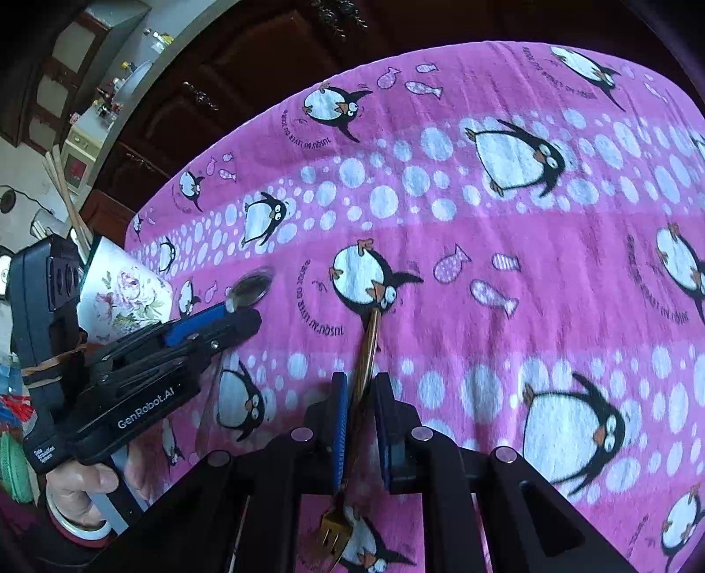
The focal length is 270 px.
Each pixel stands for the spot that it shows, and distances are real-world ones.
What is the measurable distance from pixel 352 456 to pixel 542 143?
19.7 cm

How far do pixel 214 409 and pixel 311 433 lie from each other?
0.433 feet

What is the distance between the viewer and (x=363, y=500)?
108 mm

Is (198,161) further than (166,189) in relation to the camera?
No

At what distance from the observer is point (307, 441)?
75mm

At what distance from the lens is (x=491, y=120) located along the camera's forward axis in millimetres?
116

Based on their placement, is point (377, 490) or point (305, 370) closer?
point (377, 490)

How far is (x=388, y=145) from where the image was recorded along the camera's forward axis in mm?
153

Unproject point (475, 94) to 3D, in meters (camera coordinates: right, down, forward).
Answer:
(0.074, -0.136, 0.115)

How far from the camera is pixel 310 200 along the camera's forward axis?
0.603 feet

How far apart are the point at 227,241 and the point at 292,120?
12.2 centimetres

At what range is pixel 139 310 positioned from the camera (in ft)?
0.706

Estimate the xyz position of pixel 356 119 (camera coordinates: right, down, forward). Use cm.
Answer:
(0.1, -13.5, 15.5)

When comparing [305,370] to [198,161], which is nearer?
[305,370]

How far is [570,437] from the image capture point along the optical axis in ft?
0.249

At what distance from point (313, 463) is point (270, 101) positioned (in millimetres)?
786

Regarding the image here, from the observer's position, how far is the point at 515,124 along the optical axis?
0.110m
